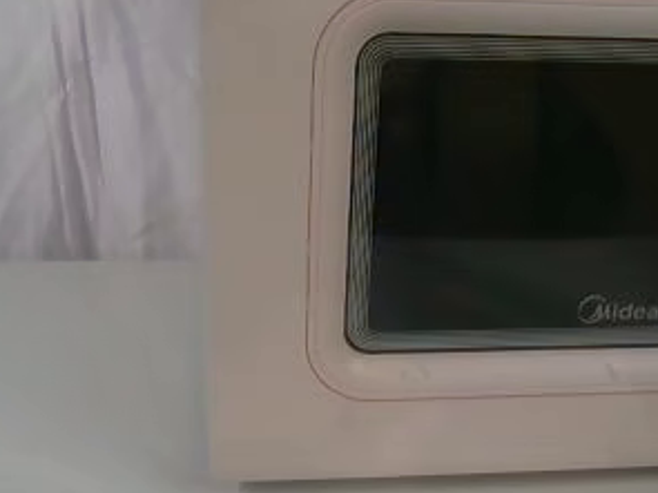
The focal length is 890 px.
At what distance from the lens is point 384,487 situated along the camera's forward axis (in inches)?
15.41

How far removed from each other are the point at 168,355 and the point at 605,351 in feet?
0.818

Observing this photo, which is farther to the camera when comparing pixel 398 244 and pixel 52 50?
pixel 52 50

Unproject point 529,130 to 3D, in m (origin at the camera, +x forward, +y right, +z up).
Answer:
(0.326, 0.074, 0.043)

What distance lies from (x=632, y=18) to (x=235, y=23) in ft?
0.454

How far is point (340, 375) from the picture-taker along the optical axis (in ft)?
1.147

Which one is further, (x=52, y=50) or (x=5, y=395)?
(x=52, y=50)

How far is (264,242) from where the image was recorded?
32.2 cm

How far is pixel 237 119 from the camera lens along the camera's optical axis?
303 millimetres

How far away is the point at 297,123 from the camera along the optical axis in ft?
1.005

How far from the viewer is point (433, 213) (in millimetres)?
334

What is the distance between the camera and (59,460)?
414 millimetres

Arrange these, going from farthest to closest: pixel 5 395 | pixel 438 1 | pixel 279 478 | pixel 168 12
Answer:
pixel 168 12
pixel 5 395
pixel 279 478
pixel 438 1

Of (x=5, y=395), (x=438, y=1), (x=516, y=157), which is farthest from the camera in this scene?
(x=5, y=395)

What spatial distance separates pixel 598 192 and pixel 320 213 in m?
0.109

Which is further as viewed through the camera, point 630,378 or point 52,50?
point 52,50

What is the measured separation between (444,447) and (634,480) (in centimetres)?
9.5

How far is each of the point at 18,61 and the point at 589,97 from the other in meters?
0.453

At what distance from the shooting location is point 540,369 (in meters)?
0.363

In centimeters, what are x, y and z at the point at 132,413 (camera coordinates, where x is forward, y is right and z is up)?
(45.2, -10.0, -8.6)

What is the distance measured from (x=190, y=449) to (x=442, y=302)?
15.3cm

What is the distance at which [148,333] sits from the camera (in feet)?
1.741

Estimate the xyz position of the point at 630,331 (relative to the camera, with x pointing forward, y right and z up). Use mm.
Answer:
(367, 125, -35)
